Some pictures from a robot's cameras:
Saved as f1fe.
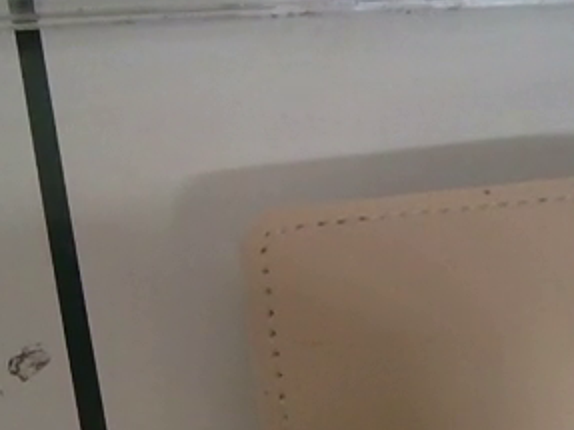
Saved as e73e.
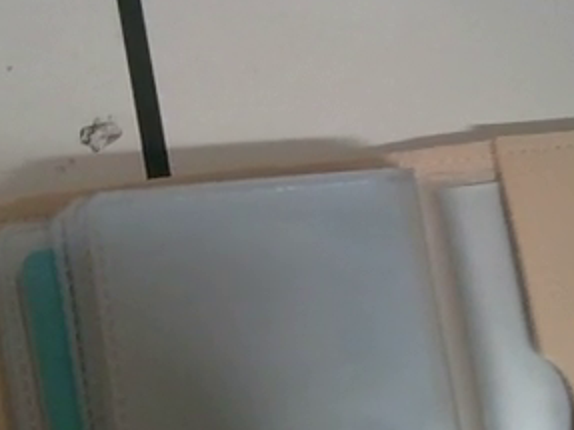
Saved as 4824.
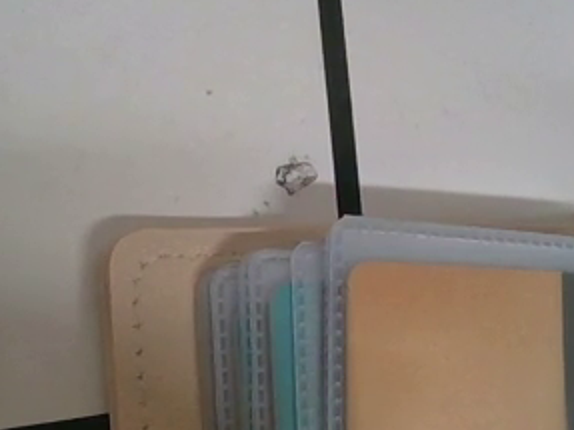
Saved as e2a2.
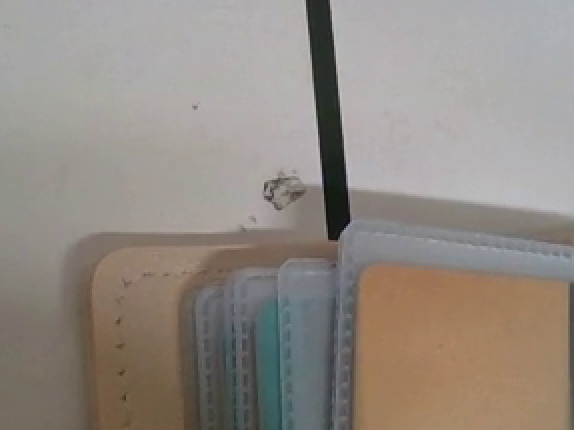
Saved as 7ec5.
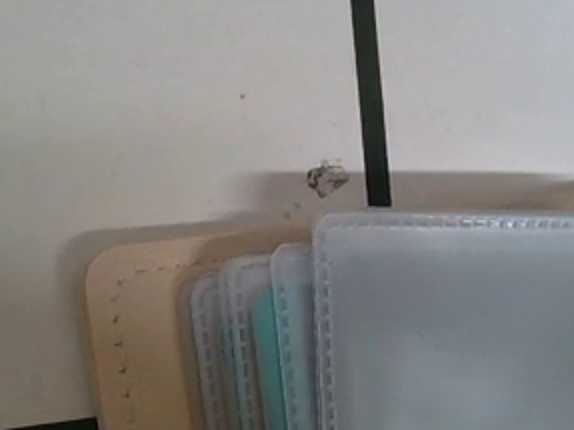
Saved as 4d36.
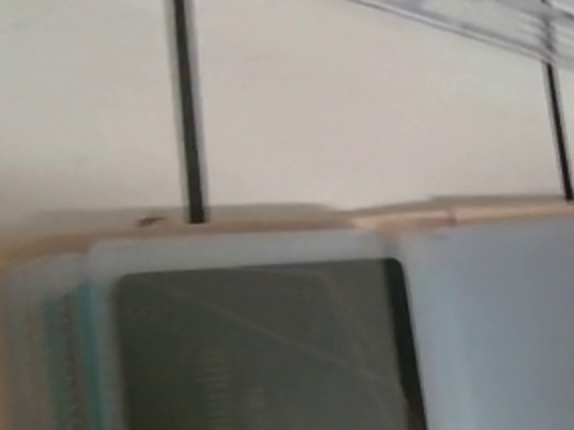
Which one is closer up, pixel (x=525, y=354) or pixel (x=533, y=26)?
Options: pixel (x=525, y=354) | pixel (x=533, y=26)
pixel (x=525, y=354)

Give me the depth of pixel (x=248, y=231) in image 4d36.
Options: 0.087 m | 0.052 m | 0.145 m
0.145 m

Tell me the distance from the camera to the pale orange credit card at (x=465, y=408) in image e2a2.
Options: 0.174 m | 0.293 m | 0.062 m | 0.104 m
0.104 m

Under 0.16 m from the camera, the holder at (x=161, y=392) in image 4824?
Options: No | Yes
Yes

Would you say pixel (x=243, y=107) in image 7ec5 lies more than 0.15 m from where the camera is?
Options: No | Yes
No

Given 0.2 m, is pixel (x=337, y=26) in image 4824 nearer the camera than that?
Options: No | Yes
Yes

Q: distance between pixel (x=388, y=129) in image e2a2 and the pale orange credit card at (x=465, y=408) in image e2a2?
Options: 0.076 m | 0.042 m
0.042 m

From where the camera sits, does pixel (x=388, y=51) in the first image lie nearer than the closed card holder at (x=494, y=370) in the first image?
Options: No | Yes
No

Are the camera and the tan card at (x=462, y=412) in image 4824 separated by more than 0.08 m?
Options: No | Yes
Yes

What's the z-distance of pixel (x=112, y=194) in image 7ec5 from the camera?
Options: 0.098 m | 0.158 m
0.098 m

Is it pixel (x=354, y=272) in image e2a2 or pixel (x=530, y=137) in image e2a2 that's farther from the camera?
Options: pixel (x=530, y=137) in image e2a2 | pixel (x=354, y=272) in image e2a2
pixel (x=530, y=137) in image e2a2

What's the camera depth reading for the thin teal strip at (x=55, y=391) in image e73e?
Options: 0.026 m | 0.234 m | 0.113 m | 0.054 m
0.113 m

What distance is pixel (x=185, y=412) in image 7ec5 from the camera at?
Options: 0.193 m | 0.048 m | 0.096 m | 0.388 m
0.096 m

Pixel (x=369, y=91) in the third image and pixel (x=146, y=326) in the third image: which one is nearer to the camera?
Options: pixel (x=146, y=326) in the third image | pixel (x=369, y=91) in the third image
pixel (x=146, y=326) in the third image

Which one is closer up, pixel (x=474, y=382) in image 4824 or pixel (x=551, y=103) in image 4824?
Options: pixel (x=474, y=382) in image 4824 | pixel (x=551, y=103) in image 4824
pixel (x=474, y=382) in image 4824

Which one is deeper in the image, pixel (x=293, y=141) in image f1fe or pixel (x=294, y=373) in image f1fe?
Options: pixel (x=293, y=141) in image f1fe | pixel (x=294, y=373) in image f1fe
pixel (x=293, y=141) in image f1fe

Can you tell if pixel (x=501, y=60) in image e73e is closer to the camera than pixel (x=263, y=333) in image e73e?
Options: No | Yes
No

